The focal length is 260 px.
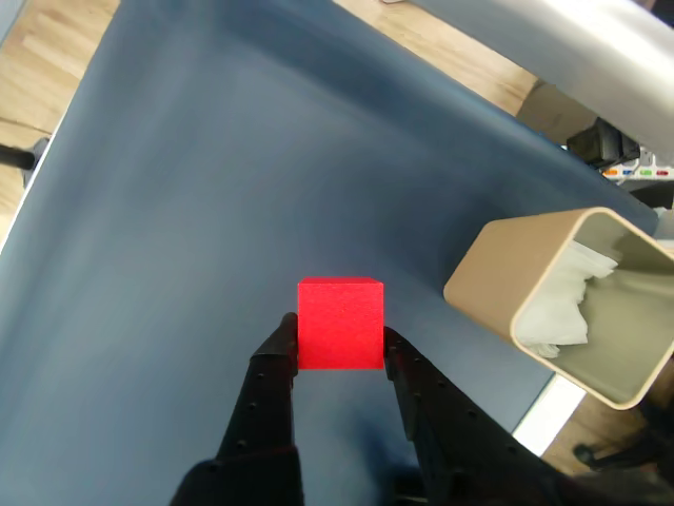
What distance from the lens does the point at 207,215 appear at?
18.2cm

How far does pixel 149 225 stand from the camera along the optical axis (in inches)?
7.16

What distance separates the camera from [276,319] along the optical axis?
190 millimetres

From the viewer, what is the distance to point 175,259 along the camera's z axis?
185 mm

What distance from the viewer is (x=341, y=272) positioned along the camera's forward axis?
0.606 feet

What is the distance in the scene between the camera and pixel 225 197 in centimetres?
18.1

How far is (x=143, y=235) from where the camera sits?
0.599 ft

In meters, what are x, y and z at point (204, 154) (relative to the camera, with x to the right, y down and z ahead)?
(-0.085, -0.067, 0.177)

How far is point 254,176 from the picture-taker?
0.18 m

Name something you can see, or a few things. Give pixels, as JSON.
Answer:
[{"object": "red cube", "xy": [339, 323]}, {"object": "box", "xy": [506, 284]}]
